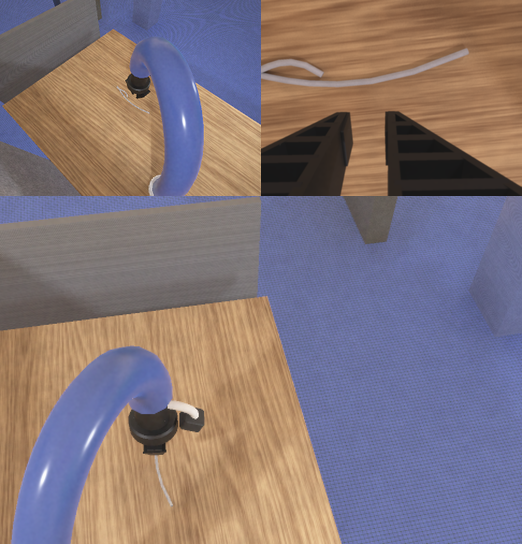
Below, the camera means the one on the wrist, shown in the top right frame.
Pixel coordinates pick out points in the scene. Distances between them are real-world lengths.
* **distance from the spot at pixel column 336, row 96 to the spot at pixel column 429, row 56:** 8.6 cm
* **camera-to-spot at pixel column 336, row 96 distance:** 18.3 cm
* **farther one between the spot at pixel column 277, row 96 and the spot at pixel column 500, row 8:** the spot at pixel column 277, row 96
* **the spot at pixel column 277, row 96 to the spot at pixel column 429, row 106 straight line:** 13.4 cm
